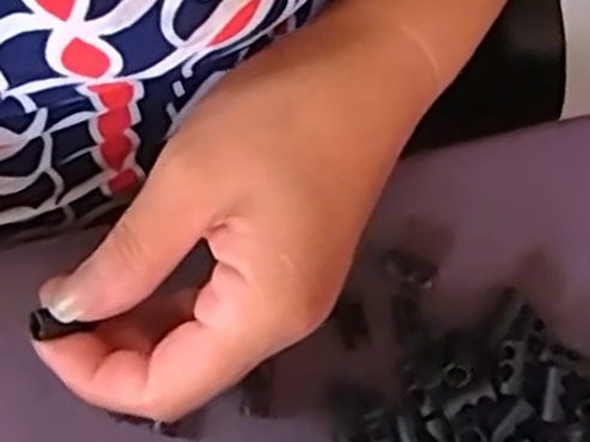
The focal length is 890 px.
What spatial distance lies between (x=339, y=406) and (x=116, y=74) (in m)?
0.14

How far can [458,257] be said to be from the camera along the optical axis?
1.027ft

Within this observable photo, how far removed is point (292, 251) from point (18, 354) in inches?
5.33

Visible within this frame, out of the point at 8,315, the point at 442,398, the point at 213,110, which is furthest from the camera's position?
the point at 8,315

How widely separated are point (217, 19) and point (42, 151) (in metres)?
0.10

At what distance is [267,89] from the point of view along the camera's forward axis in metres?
0.24

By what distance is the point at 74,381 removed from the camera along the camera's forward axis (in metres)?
0.25

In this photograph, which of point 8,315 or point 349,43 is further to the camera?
point 8,315

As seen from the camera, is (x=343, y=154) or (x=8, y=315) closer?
(x=343, y=154)

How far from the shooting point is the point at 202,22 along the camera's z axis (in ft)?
0.72

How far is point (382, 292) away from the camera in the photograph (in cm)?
30.8

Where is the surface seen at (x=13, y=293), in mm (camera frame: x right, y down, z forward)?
(-100, 26, 329)

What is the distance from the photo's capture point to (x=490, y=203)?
0.32m

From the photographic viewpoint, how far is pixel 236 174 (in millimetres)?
237

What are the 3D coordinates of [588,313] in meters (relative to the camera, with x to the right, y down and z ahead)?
(0.103, 0.033, 0.305)

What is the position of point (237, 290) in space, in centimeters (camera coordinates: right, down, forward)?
(-1.5, 1.8, 23.8)

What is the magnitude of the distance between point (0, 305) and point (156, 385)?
0.11 metres

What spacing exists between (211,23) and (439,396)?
14.5cm

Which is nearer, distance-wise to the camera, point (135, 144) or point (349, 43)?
point (349, 43)

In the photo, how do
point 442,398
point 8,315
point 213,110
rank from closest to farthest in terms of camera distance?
point 213,110 → point 442,398 → point 8,315

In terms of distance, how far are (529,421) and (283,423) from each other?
81 mm

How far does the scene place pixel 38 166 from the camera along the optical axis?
0.30 metres

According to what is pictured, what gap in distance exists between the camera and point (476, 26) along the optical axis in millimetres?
262
